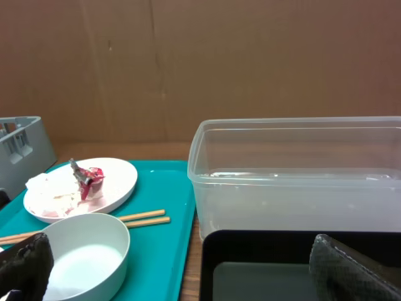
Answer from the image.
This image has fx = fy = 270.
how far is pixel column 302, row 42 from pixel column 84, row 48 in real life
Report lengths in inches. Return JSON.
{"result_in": 17.6}

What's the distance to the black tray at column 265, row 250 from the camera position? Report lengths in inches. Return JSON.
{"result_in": 12.1}

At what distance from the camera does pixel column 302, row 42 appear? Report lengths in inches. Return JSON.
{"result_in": 20.5}

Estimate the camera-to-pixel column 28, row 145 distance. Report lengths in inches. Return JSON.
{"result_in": 19.7}

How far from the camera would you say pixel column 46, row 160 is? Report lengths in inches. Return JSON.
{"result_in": 21.4}

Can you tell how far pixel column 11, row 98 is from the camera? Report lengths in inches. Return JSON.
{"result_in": 25.5}

